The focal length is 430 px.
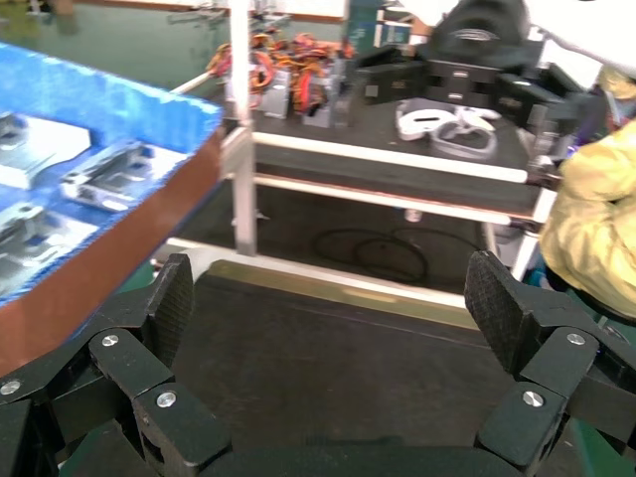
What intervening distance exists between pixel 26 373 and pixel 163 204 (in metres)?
0.253

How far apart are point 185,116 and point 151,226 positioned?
7.56 inches

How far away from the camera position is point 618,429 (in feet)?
0.326

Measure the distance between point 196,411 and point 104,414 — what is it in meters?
0.038

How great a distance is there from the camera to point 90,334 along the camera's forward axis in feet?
0.352

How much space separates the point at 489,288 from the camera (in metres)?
0.145

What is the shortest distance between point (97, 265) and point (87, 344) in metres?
0.183

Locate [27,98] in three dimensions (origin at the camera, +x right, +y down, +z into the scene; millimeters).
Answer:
(-357, -172, 517)

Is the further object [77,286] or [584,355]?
[77,286]

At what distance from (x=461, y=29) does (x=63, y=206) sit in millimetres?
377

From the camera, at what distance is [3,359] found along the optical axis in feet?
0.702

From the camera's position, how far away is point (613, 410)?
9.9 centimetres

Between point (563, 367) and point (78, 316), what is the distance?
265mm

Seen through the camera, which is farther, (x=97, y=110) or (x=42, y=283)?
(x=97, y=110)

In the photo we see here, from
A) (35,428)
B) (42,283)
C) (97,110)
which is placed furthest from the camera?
(97,110)

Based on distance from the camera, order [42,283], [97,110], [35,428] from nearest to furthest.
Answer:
[35,428] → [42,283] → [97,110]

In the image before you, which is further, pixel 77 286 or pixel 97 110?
pixel 97 110

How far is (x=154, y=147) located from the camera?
493 millimetres

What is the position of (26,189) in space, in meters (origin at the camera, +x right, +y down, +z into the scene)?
(-0.286, -0.048, 0.412)

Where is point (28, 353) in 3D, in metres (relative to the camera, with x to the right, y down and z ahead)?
(-0.158, 0.063, 0.229)

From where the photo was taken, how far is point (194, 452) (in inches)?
2.80

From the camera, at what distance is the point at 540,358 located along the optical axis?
0.098 meters

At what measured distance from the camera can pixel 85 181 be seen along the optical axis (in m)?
0.402
